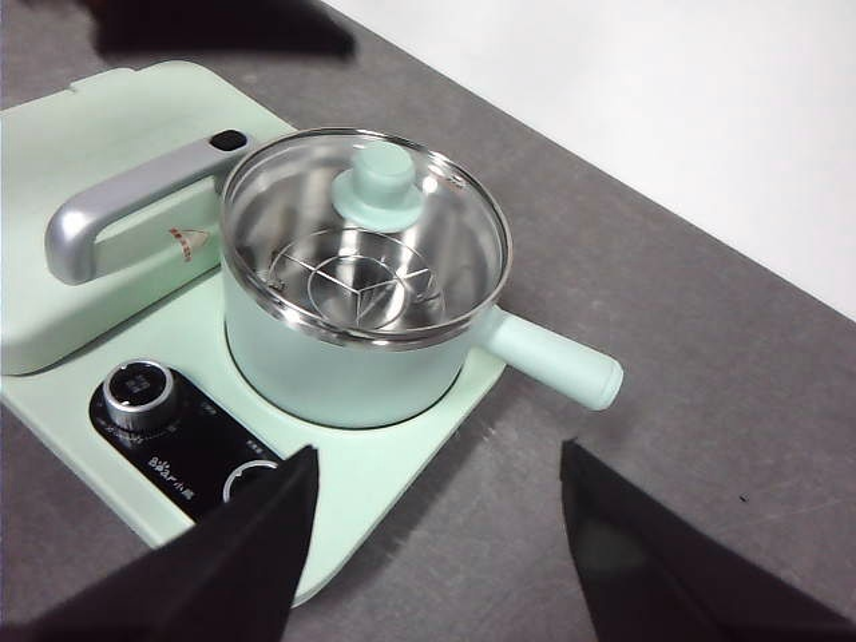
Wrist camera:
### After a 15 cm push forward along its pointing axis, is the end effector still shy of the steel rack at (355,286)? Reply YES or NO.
YES.

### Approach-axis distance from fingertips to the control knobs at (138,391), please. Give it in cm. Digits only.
17

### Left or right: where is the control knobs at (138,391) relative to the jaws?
left

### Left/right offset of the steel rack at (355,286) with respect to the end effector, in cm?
5 left

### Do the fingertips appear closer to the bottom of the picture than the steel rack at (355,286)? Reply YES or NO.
YES.

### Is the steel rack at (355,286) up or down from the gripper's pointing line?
down

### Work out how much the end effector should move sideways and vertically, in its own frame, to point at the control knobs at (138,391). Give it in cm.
15 left; 7 down

